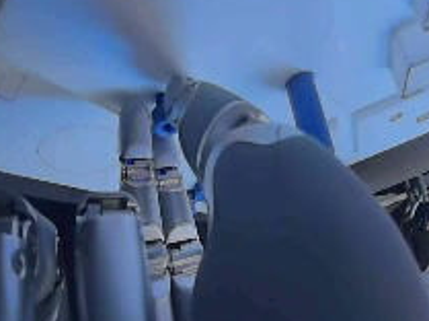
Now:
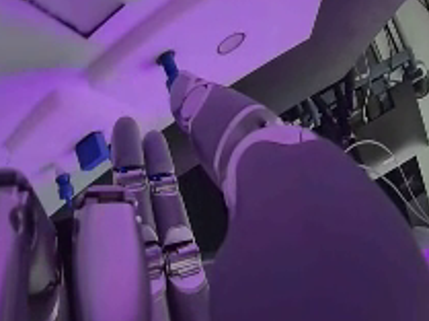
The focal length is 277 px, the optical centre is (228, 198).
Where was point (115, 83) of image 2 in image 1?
[363, 122]
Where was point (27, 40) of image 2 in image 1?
[356, 81]
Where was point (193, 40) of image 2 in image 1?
[410, 108]
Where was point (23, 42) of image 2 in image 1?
[353, 81]
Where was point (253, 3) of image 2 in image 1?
out of view
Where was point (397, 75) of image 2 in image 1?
out of view
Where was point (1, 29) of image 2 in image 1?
[354, 71]
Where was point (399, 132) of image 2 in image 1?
out of view
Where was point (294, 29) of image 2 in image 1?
out of view
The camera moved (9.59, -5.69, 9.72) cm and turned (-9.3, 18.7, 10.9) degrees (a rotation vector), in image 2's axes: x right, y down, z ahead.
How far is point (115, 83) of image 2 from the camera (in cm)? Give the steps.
Same point in image 1: (363, 122)
Lens distortion: too large to triangulate
Depth by eye ≈ 15.2 cm
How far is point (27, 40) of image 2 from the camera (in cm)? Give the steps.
Same point in image 1: (356, 81)
Lens distortion: too large to triangulate
Depth by eye ≈ 8.8 cm
